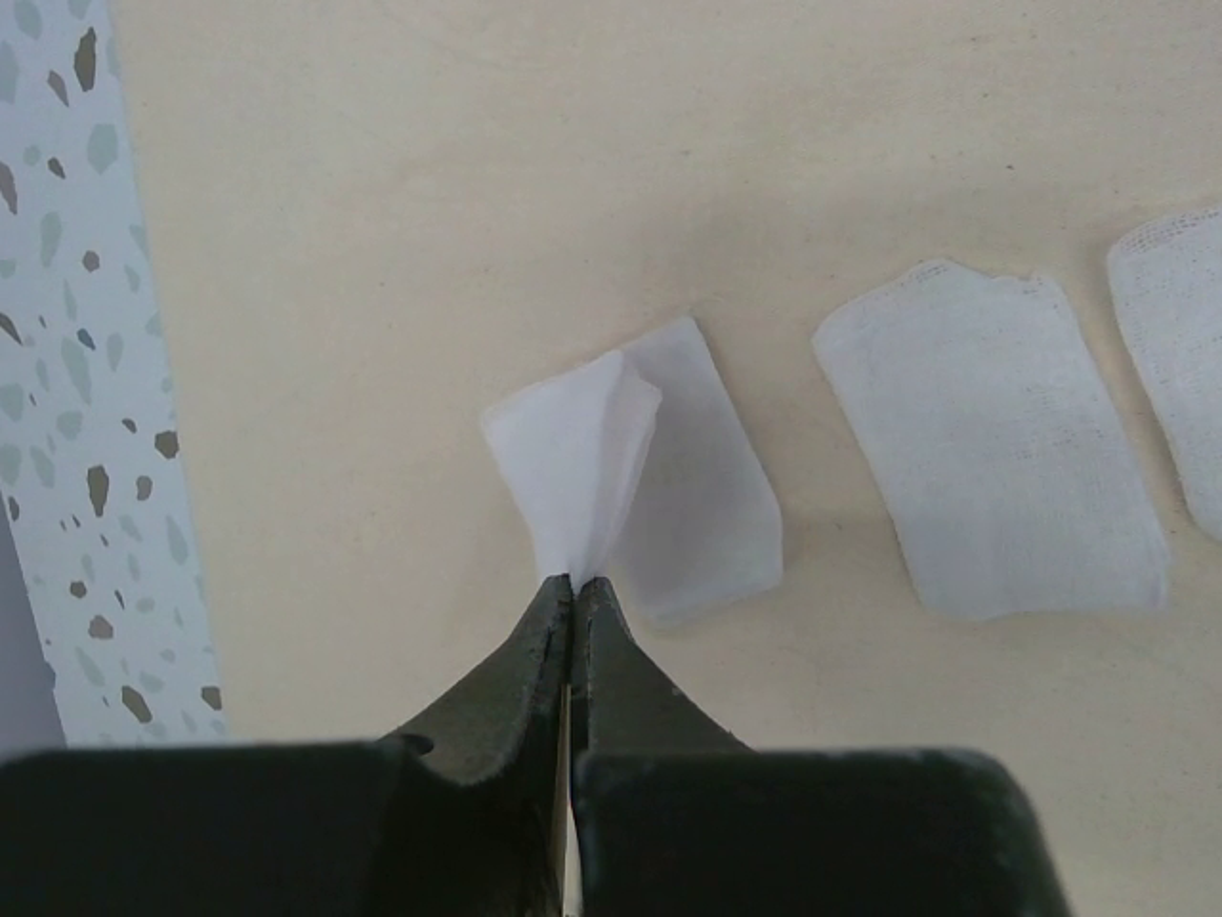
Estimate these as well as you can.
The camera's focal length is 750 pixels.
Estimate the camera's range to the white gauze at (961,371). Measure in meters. Its depth is about 0.15 m.
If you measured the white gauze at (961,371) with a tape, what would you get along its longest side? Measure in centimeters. About 7 cm.
